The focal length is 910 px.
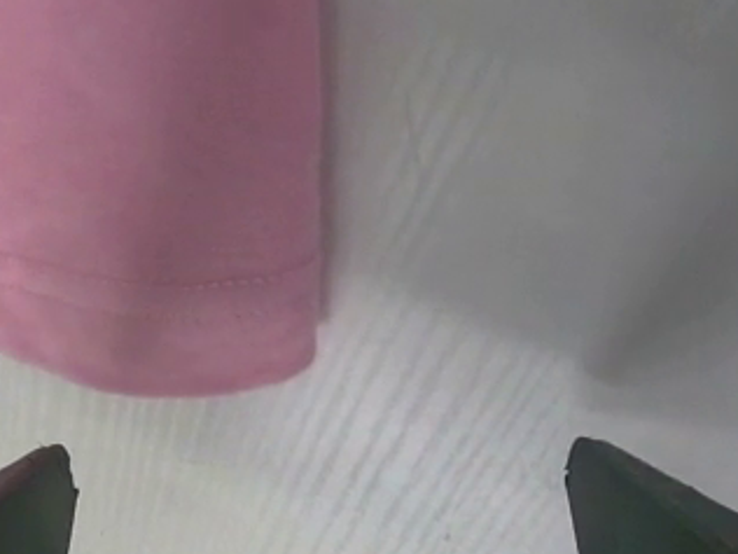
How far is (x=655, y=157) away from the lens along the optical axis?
0.137m

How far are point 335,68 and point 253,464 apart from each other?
8.6cm

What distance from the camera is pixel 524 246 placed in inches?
5.87

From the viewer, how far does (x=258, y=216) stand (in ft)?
0.505

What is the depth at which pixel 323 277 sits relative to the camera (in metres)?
0.162

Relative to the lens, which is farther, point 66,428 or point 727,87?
point 66,428

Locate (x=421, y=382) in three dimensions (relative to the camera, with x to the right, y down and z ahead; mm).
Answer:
(9, 19, 167)

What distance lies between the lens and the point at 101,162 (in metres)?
0.158

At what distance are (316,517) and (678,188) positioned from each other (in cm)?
10.0

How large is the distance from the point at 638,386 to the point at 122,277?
3.63 inches

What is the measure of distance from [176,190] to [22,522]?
0.203 ft

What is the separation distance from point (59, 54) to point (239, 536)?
0.354 ft

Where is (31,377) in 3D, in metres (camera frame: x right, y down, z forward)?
(-0.074, 0.022, 0.195)

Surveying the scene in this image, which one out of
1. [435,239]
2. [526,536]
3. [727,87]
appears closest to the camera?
[727,87]

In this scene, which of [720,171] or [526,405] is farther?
[526,405]

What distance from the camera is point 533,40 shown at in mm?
135

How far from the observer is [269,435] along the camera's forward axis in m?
0.184

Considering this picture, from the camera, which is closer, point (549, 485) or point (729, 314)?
point (729, 314)

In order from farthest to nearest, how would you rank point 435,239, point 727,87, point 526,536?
point 526,536 → point 435,239 → point 727,87

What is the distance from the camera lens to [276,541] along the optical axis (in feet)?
0.646

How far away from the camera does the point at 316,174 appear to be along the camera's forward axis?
14.9 centimetres

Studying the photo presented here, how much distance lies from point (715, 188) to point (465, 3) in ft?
0.148

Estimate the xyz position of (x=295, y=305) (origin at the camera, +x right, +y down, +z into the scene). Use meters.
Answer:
(-0.013, 0.005, 0.158)
